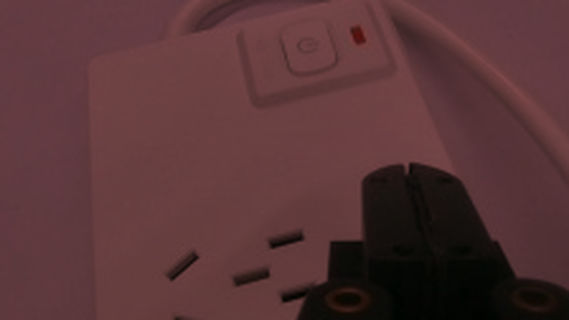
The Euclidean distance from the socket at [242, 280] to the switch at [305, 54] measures 2.5 inches.
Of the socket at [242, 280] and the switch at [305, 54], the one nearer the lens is the socket.
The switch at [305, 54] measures 0.5 inches across.
